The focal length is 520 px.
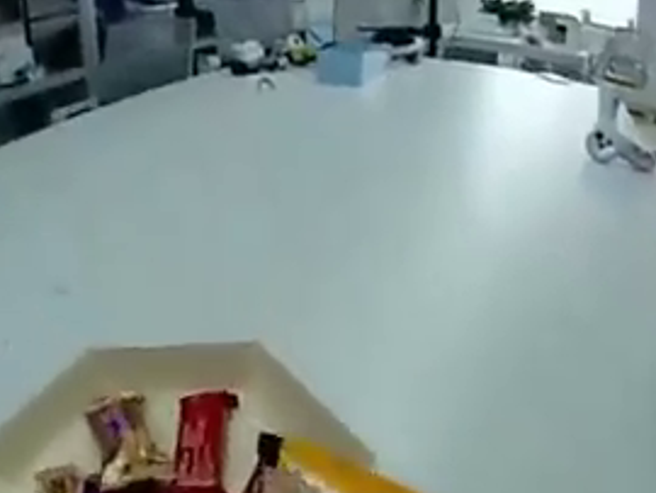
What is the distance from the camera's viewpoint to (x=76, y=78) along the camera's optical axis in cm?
207.7

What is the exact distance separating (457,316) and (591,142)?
1.876 ft

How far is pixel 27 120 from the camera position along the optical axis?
228.6cm

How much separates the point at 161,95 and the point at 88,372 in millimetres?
1034

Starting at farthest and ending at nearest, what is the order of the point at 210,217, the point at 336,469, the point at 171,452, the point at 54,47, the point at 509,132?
the point at 54,47
the point at 509,132
the point at 210,217
the point at 171,452
the point at 336,469

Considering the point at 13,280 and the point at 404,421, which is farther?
the point at 13,280

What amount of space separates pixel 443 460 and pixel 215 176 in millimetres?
497

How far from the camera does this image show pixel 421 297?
0.418 metres

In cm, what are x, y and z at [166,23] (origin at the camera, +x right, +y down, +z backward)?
(-71.8, -102.6, -209.2)

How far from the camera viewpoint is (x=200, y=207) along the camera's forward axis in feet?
1.881

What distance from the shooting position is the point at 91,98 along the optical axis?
215.4 centimetres

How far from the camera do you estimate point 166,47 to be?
211.5 cm

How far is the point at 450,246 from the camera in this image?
0.498m

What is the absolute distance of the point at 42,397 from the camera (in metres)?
0.260

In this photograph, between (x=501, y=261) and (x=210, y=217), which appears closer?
(x=501, y=261)

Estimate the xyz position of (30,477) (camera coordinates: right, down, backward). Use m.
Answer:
(-0.170, 0.129, -0.235)

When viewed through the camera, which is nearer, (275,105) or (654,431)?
(654,431)

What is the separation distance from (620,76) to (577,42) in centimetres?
104.4

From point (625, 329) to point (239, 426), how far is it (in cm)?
32.3

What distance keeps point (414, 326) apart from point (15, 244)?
0.435 metres

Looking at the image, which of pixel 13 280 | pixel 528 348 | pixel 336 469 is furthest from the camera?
pixel 13 280

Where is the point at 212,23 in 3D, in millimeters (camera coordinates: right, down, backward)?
(-651, -1301, -2716)

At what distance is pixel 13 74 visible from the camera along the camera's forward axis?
6.558 ft
